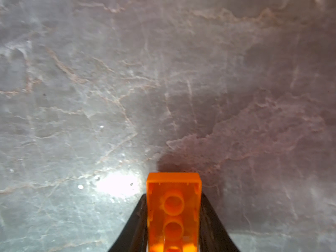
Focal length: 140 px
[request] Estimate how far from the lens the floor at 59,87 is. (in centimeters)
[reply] 10 centimeters
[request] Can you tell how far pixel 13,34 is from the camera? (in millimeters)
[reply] 94 millimeters
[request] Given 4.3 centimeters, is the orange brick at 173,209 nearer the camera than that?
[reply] Nope
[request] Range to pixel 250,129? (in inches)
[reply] 3 inches
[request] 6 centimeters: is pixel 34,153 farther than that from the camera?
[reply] Yep
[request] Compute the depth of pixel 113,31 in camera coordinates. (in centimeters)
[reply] 9 centimeters
